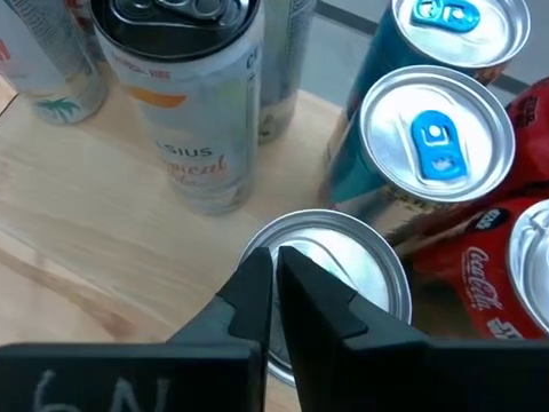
Prompt: Now determine: pixel (328,310) or pixel (238,62), which is farther from the camera?
Response: pixel (238,62)

Prompt: Tell me how far into the scene pixel (295,282) sits, measured from the camera. In cm, please. Just the number.
Response: 8.4

Prompt: Which is closest to the camera between pixel (519,224) and pixel (111,308)?
Response: pixel (519,224)

Prompt: Which of pixel (136,148) and pixel (286,280) is at the greater distance from the camera?
Response: pixel (136,148)

